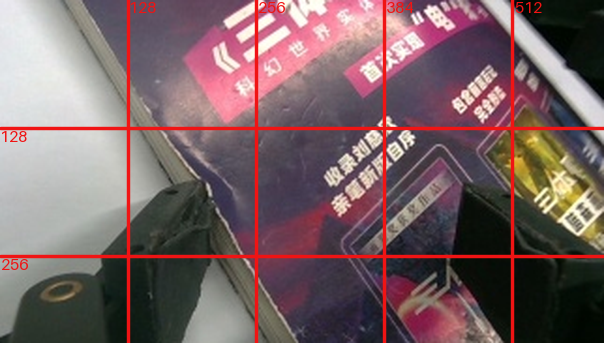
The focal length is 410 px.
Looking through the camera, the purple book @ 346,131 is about 11.7 centimetres away.
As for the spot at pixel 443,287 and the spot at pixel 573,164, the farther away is the spot at pixel 573,164.
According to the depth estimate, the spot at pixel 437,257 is 9.8 centimetres from the camera.
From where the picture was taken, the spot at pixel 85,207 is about 9.6 centimetres away.
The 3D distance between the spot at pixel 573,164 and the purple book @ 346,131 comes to 8.0 centimetres.
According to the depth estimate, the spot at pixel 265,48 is 12.0 centimetres from the camera.
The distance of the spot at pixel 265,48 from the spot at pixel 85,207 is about 6.6 centimetres.
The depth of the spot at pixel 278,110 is 11.5 centimetres.
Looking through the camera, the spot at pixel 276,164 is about 11.0 centimetres away.
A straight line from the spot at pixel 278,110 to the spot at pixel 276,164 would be 1.6 centimetres long.
